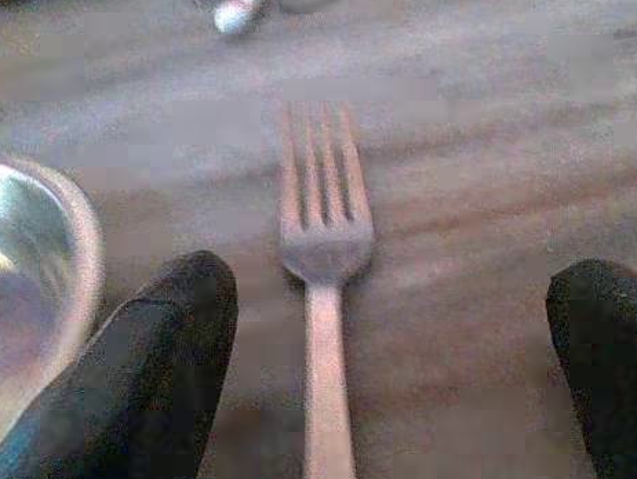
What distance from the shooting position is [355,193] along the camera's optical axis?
14.3 centimetres

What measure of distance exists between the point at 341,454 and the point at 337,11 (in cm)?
19.7

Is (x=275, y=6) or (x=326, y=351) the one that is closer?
(x=326, y=351)

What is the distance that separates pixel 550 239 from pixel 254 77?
126mm

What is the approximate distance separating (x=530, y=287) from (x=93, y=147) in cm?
14.4

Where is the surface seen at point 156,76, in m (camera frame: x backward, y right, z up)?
(-0.219, -0.062, 0.063)

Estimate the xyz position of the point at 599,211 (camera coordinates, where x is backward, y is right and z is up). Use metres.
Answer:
(-0.126, 0.065, 0.006)

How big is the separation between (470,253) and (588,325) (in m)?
0.037

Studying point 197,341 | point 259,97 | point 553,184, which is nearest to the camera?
point 197,341

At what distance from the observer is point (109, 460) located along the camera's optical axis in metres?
0.057

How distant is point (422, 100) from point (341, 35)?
0.210 ft

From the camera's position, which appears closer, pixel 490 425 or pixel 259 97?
pixel 490 425

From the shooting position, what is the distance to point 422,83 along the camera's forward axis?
181 mm

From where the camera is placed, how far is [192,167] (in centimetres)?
16.6

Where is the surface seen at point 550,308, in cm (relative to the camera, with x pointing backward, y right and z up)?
(-10.5, 4.5, -1.3)

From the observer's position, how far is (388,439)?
0.094m

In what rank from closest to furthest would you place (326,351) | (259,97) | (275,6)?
(326,351) < (259,97) < (275,6)

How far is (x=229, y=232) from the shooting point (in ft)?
0.462

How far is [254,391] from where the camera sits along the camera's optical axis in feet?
0.344

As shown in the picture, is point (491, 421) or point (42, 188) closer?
point (491, 421)

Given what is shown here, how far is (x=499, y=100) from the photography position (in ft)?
0.546

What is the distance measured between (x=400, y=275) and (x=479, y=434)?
40 mm

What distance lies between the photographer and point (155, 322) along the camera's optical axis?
0.072 meters
